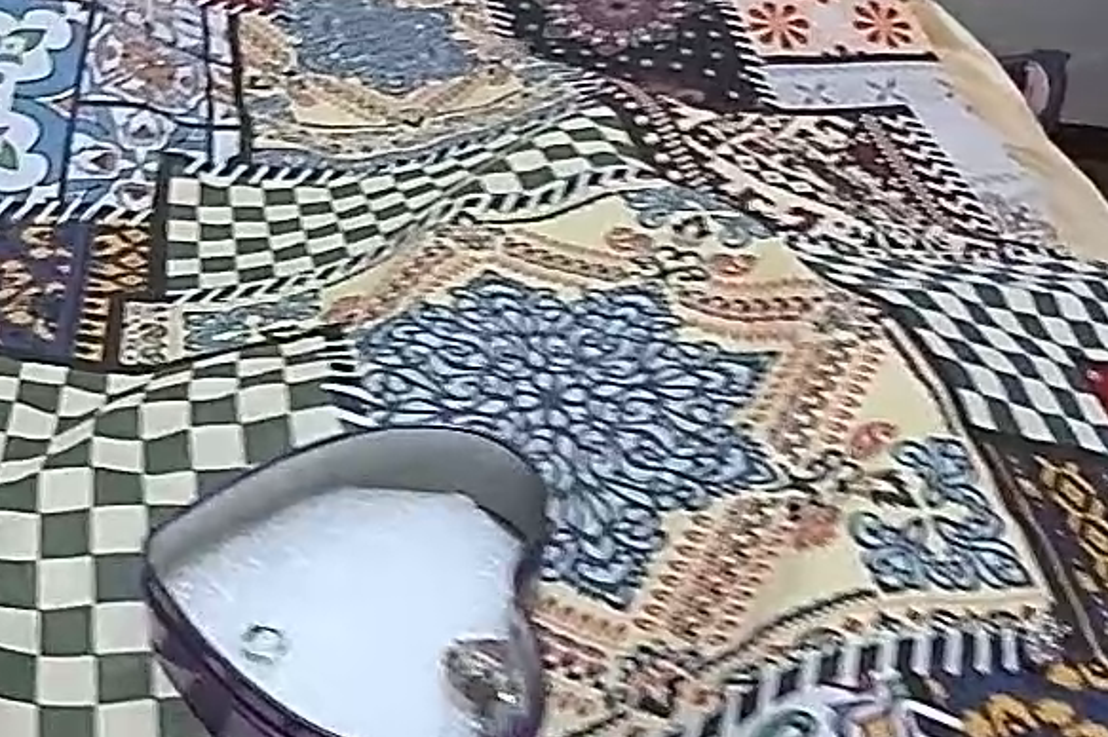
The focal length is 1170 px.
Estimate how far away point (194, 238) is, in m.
0.466
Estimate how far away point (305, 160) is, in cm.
51.9
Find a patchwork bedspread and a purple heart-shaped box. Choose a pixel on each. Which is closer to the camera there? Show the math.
Patchwork bedspread: pixel (669, 202), depth ≈ 41.9 cm
Purple heart-shaped box: pixel (356, 620), depth ≈ 26.9 cm
Depths: 26.9 < 41.9
Closer to the camera: purple heart-shaped box
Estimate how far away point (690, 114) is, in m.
0.517
